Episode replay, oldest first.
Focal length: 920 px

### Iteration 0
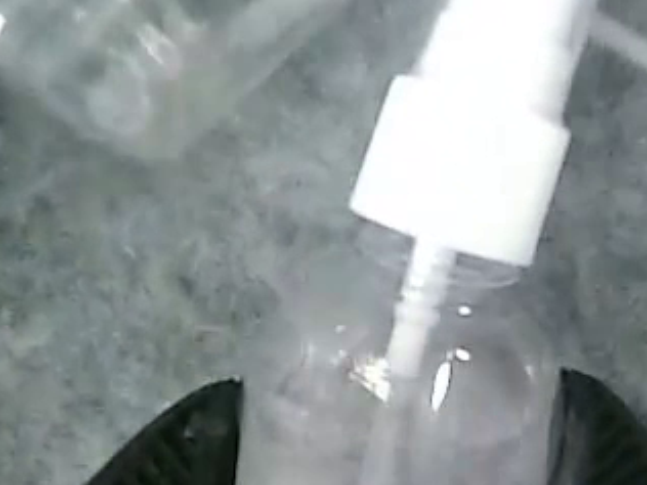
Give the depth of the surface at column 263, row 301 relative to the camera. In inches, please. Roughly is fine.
6
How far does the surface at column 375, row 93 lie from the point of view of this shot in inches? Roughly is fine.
5
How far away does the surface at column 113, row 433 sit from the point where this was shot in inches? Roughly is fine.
6
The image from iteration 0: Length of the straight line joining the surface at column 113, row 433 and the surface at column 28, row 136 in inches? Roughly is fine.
2

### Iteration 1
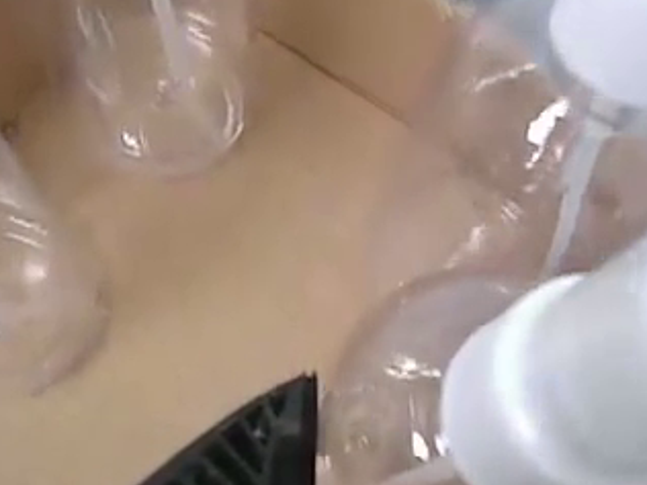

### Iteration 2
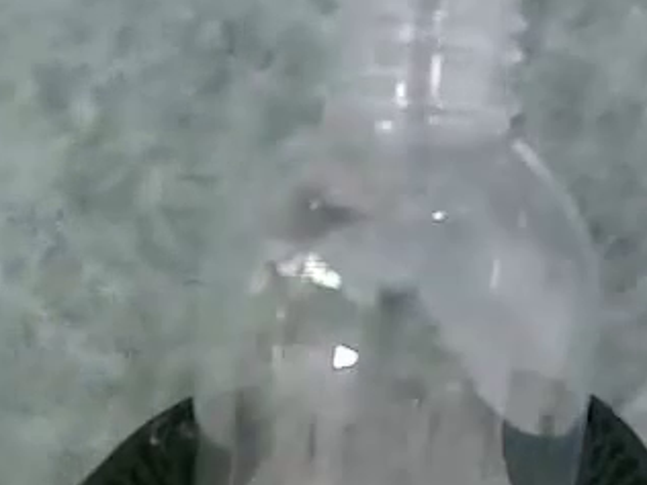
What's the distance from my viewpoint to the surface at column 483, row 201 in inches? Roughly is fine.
4
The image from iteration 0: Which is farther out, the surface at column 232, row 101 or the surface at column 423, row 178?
surface at column 232, row 101
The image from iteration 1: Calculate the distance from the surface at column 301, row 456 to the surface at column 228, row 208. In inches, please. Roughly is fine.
6
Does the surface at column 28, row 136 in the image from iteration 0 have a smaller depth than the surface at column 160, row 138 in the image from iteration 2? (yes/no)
no
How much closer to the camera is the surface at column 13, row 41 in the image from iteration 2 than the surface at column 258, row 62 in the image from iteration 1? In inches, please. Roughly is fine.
7
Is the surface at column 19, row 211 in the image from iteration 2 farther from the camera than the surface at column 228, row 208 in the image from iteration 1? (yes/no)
no
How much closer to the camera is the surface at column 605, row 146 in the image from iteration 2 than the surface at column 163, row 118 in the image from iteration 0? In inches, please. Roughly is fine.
1
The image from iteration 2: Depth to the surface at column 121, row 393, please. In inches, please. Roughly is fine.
5
